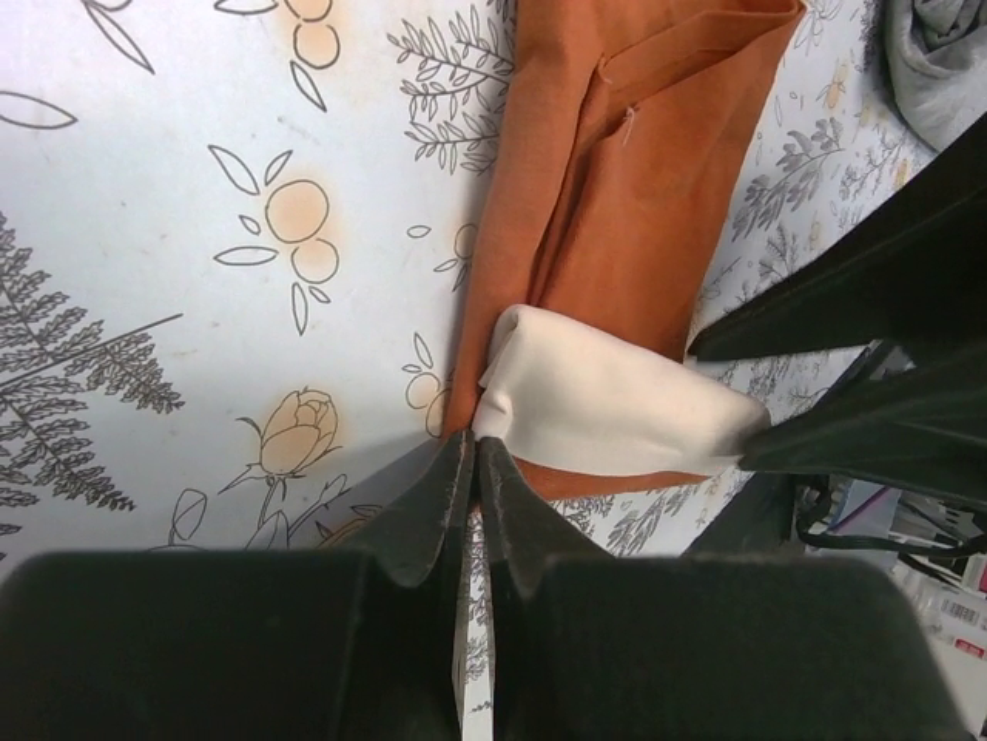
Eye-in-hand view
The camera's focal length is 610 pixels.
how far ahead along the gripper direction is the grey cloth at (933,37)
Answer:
20.9 centimetres.
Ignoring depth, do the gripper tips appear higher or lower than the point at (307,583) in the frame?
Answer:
Higher.
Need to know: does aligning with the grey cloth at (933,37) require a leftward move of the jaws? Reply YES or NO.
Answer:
NO.
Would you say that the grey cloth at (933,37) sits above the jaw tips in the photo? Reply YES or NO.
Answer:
YES.
